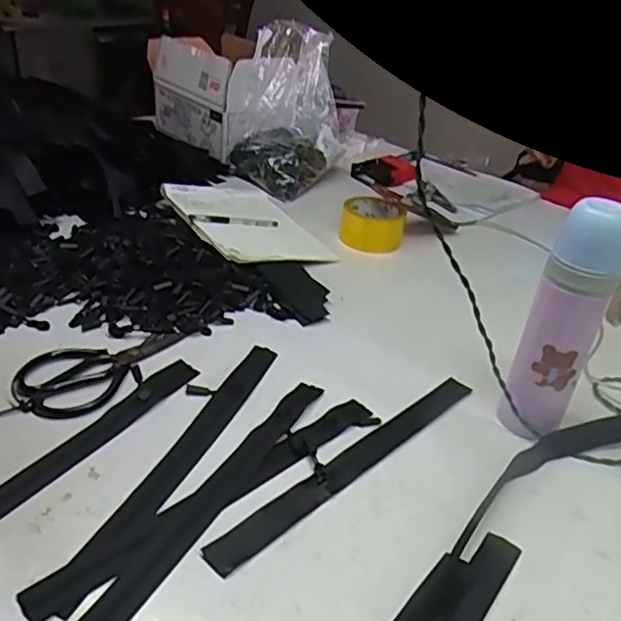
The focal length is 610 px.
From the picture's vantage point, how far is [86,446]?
563 mm

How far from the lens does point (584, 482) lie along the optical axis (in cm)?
58.8

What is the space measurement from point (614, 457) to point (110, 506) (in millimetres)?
484

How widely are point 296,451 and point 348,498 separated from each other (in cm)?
6.9

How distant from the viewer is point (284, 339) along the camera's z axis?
74.0 cm

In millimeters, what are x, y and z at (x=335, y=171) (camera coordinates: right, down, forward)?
(50, -278, 1226)

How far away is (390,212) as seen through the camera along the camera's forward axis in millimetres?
1002

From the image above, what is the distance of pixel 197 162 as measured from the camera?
1168 millimetres

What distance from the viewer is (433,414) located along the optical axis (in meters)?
0.647

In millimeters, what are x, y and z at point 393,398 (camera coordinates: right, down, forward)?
(90, 95, 662)

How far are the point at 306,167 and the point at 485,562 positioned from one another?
78.9cm

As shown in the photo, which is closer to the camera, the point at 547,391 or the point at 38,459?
the point at 38,459

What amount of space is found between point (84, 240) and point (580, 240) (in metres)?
0.648

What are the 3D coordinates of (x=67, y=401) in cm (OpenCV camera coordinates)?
(-24.4, 9.1, 61.2)

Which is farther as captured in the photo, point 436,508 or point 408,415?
point 408,415

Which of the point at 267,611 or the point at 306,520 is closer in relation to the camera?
the point at 267,611

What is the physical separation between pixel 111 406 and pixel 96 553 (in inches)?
6.73

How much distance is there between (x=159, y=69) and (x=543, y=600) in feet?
3.967

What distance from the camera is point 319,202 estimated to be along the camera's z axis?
1134 millimetres

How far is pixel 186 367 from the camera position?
67.0 centimetres

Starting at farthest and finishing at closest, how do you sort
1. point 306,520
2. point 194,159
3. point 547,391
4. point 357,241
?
1. point 194,159
2. point 357,241
3. point 547,391
4. point 306,520

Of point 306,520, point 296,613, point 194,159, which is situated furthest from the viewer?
point 194,159

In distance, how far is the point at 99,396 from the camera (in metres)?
0.623
